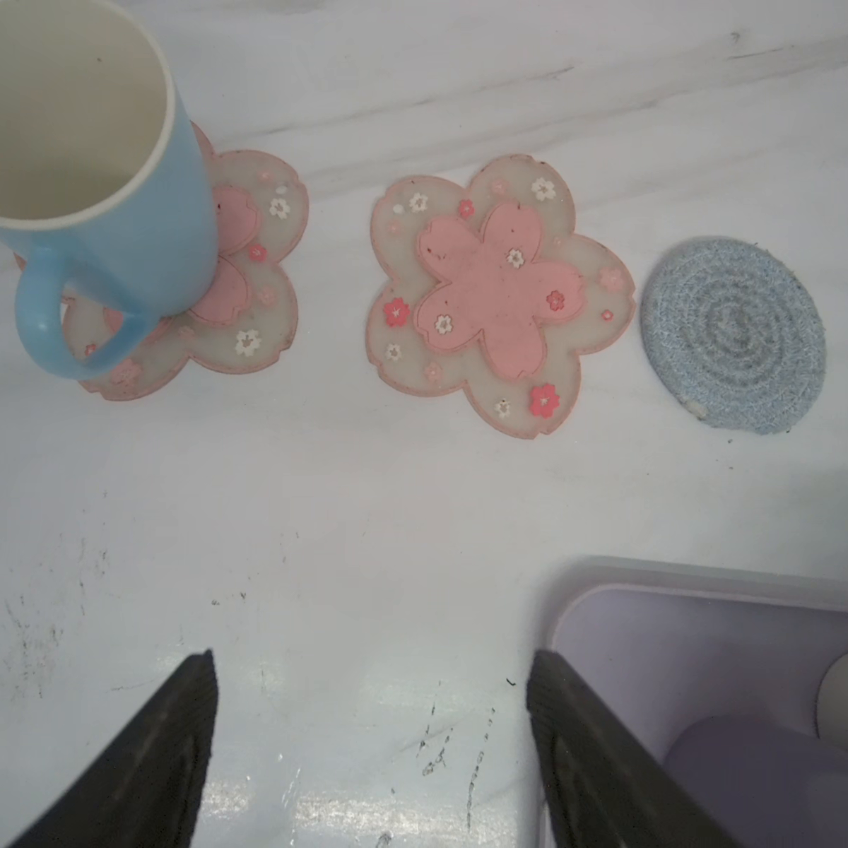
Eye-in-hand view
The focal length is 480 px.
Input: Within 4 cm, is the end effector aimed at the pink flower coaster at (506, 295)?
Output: no
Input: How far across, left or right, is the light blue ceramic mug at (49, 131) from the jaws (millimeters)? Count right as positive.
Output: -131
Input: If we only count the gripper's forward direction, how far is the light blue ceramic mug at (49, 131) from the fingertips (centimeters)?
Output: 15.6
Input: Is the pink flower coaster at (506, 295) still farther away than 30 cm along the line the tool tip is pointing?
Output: no
